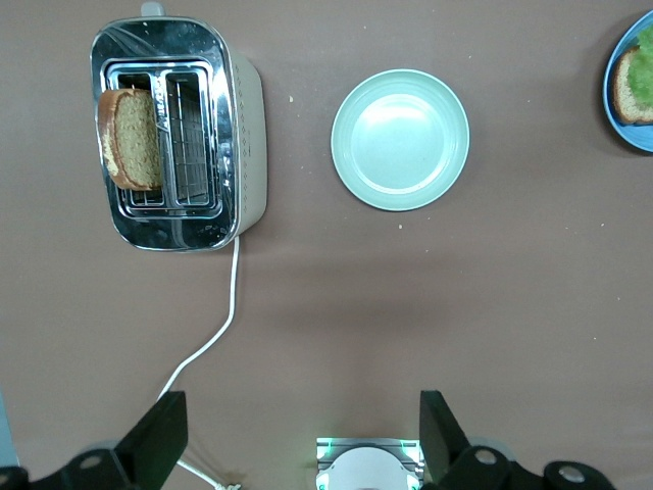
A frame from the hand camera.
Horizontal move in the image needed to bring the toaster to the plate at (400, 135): right.
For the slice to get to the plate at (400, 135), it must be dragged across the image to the right.
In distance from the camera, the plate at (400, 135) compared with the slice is farther.
